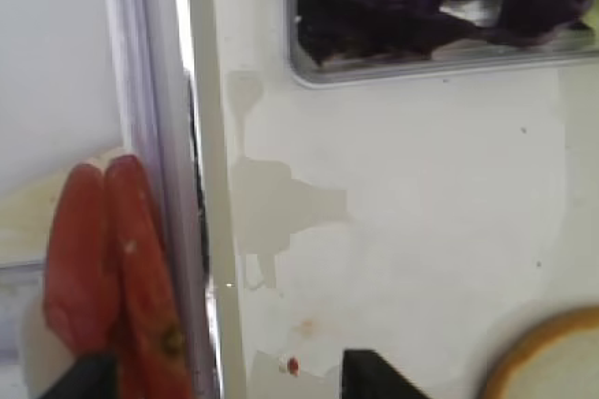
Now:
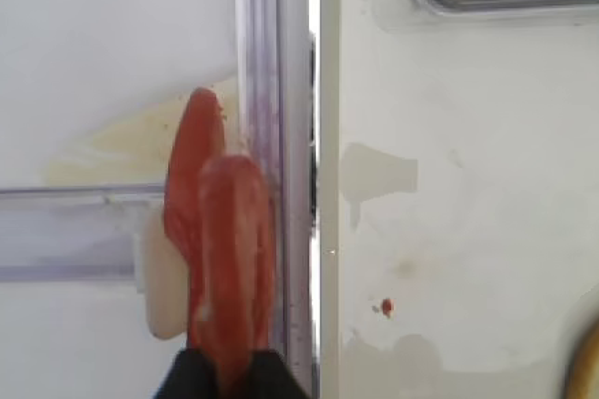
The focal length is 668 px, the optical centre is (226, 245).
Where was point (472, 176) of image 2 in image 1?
[362, 231]
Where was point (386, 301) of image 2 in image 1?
[292, 360]
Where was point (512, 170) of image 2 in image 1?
[399, 222]
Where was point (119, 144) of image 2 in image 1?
[3, 221]
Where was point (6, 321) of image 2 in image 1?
out of view
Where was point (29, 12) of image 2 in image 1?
out of view
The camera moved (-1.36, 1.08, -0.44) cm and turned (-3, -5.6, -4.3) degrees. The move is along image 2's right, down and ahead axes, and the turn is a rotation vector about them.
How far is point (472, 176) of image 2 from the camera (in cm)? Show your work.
Match in image 1: (362, 231)
Lens distortion: small
Corrected for the turn = (362, 231) rotated by (3, 5.6, 4.3) degrees = (434, 208)
Shift in x = 434 − 472 = -38 px
Pixels from centre = 434 − 226 = 208 px
Depth = (focal length × move right − pixels from centre × move ahead) ÷ shift = (668 × (-1.36) − 208 × (-0.44)) ÷ (-38) = (-908.48 − (-91.52)) ÷ (-38) = -816.96 ÷ (-38) = 21.5 cm
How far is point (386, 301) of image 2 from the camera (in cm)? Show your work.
Match in image 1: (292, 360)
Lens distortion: small
Corrected for the turn = (292, 360) rotated by (3, 5.6, 4.3) degrees = (350, 333)
Shift in x = 350 − 386 = -36 px
Pixels from centre = 350 − 226 = 124 px
Depth = (focal length × move right − pixels from centre × move ahead) ÷ shift = (668 × (-1.36) − 124 × (-0.44)) ÷ (-36) = (-908.48 − (-54.56)) ÷ (-36) = -853.92 ÷ (-36) = 23.7 cm
